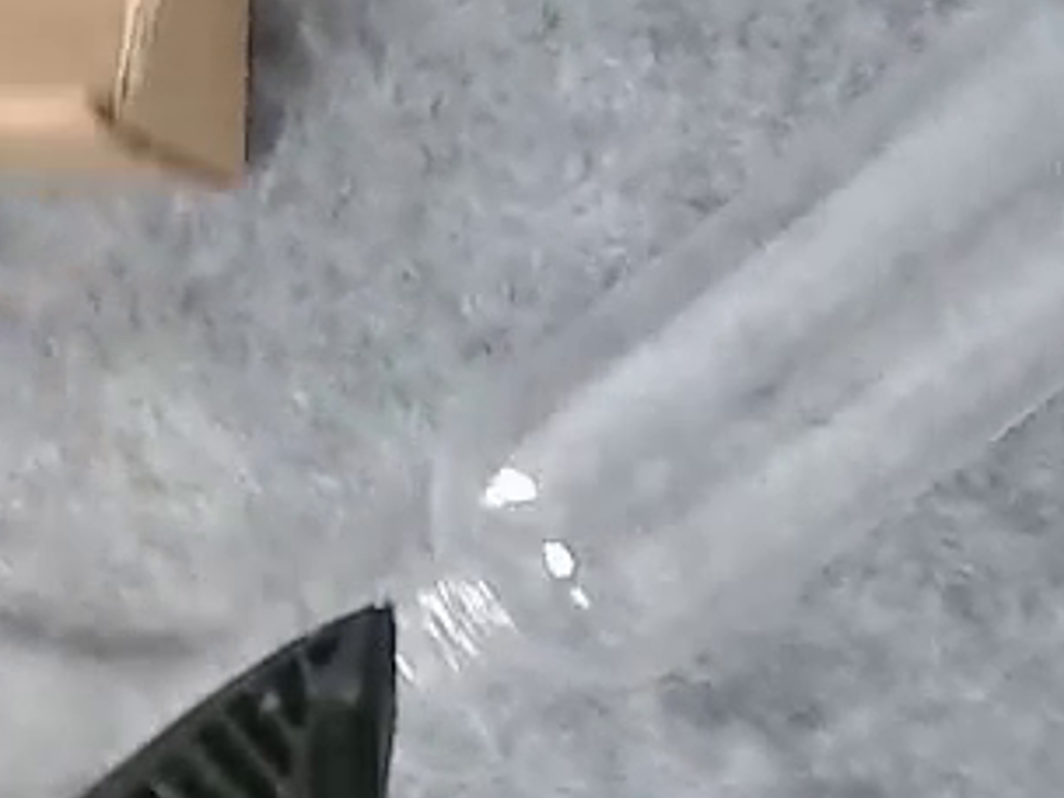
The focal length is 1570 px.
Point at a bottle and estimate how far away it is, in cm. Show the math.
Location: (936, 264)
Endpoints: (680, 250), (879, 517)
Apparent span = √((879 − 680)² + (517 − 250)²) = 333 px
Physical span ≈ 4.4 cm
Depth = focal length × physical span ÷ apparent span = 1570 × 4.4 ÷ 333 = 20.7 cm
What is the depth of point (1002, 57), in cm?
20.9
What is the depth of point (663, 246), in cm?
21.2
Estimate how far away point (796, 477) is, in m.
0.210
